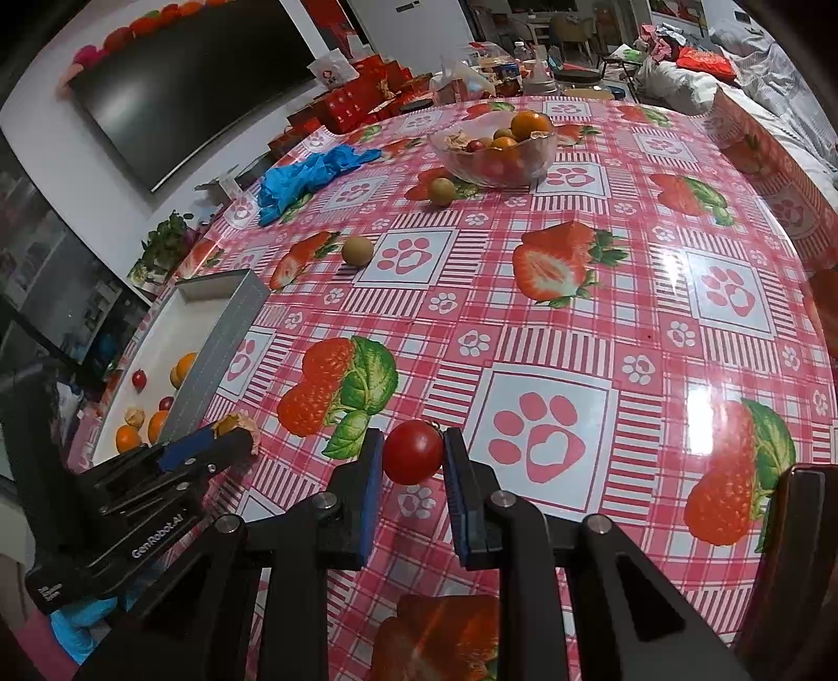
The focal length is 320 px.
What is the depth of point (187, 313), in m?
0.362
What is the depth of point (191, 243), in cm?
142.4
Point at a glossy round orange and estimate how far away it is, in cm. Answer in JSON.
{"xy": [525, 123], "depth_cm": 23.3}
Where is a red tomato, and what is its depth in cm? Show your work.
Location: (414, 443)
Edges: (412, 419), (412, 484)
Apparent size = 484 - 419 = 65 px
True size ≈ 2.4 cm
Distance from the camera = focal length · true size / apparent size = 320 · 2.4 / 65 = 11.8 cm
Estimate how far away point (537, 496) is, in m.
0.129
